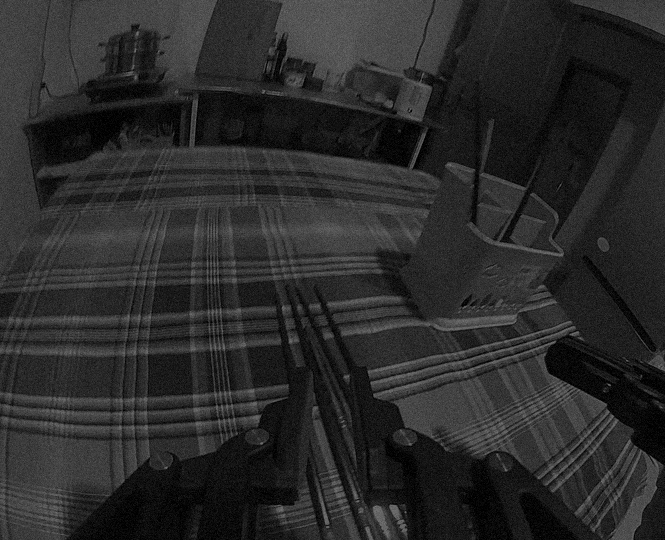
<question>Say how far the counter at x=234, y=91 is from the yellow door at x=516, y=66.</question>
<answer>about 145.8 centimeters</answer>
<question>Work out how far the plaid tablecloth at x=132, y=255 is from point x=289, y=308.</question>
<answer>about 17.4 centimeters</answer>
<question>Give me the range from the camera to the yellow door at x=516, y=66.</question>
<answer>about 123.7 centimeters</answer>
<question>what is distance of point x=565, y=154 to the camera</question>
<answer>about 289.0 centimeters</answer>
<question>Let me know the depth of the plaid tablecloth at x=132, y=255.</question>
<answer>about 27.5 centimeters</answer>
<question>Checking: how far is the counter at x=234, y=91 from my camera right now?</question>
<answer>about 99.8 centimeters</answer>
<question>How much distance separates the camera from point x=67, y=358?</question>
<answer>about 17.4 centimeters</answer>
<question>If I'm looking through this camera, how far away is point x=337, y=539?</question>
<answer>about 14.0 centimeters</answer>
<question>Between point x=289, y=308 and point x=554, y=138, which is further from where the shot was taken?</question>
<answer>point x=554, y=138</answer>
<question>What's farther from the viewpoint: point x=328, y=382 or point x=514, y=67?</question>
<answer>point x=514, y=67</answer>
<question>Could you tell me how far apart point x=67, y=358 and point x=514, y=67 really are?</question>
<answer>about 200.4 centimeters</answer>
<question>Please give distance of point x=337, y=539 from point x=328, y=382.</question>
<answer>about 12.0 centimeters</answer>
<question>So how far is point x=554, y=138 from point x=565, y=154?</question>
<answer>about 35.2 centimeters</answer>
